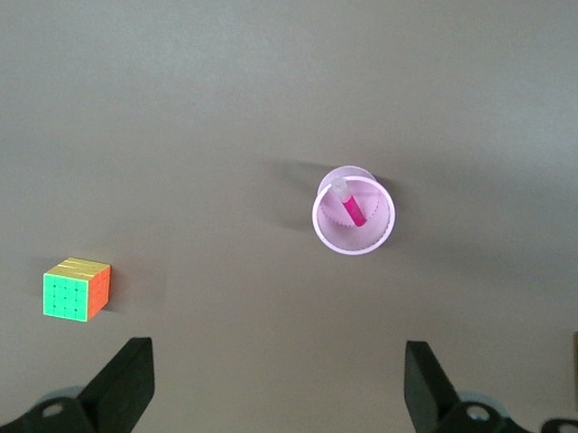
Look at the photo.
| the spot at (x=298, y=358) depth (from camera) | 62.4 cm. |
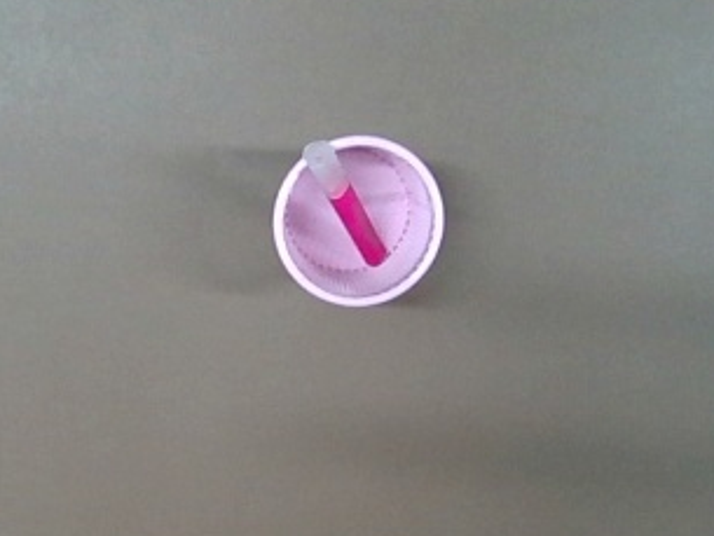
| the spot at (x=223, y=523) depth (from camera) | 60.5 cm. |
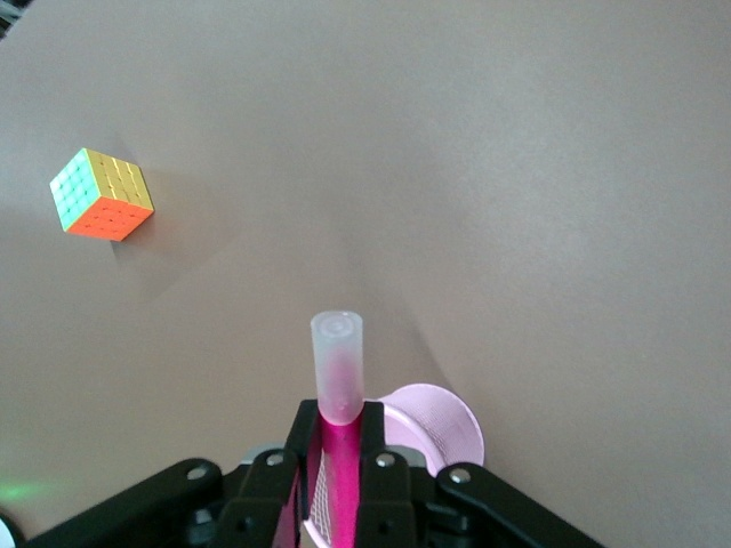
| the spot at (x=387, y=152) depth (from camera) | 34.0 cm. |
